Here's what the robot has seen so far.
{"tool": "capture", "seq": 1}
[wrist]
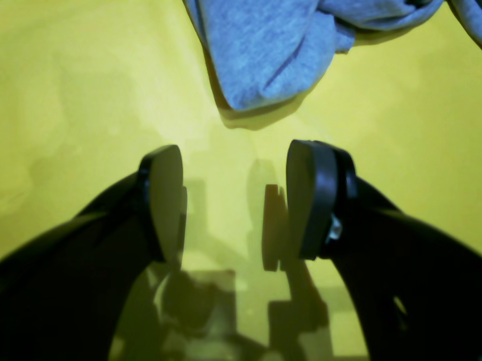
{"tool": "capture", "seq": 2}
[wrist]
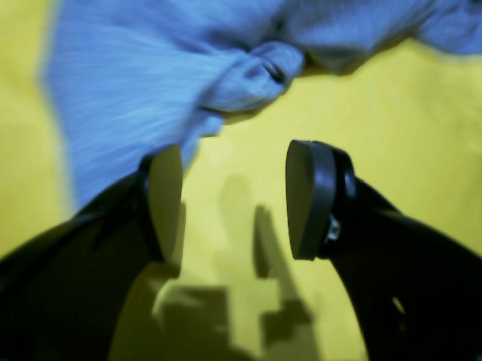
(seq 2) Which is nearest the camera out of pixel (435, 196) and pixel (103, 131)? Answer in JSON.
{"value": "pixel (103, 131)"}
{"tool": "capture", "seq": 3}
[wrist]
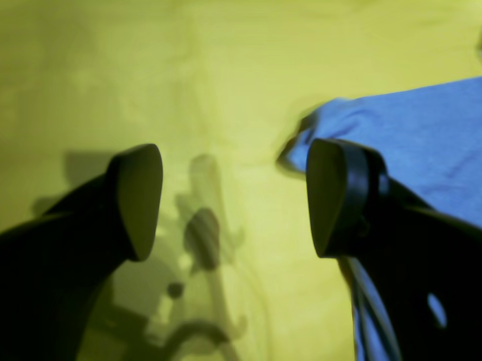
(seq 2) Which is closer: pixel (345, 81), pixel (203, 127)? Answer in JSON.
{"value": "pixel (203, 127)"}
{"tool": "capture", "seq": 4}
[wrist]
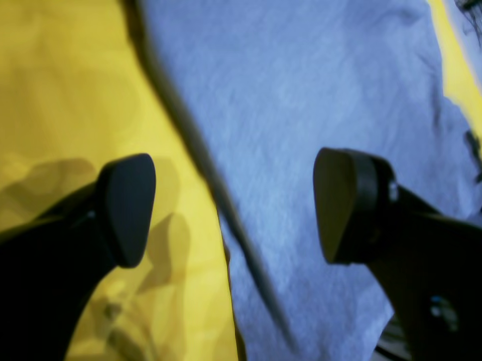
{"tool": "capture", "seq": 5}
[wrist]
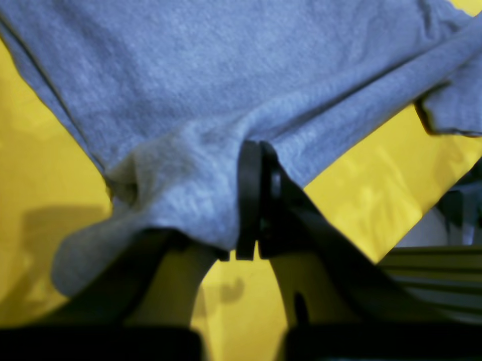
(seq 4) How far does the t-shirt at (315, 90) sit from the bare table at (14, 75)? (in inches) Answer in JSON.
{"value_in": 12}
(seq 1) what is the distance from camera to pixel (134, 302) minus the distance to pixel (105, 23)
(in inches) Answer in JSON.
{"value_in": -1}
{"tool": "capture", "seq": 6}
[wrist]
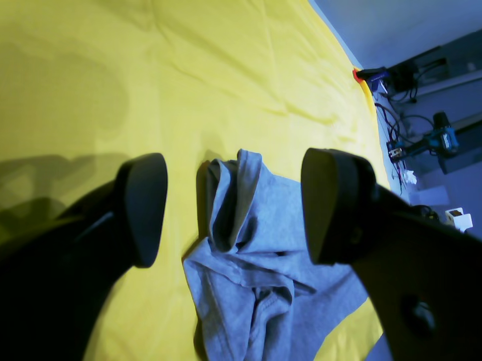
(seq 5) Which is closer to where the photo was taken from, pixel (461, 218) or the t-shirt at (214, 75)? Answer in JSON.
{"value": "t-shirt at (214, 75)"}
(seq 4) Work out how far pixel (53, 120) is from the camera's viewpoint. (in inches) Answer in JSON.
{"value_in": 7}
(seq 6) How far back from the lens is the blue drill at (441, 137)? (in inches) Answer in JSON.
{"value_in": 43}
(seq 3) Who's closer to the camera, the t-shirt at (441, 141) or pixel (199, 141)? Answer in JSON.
{"value": "pixel (199, 141)"}
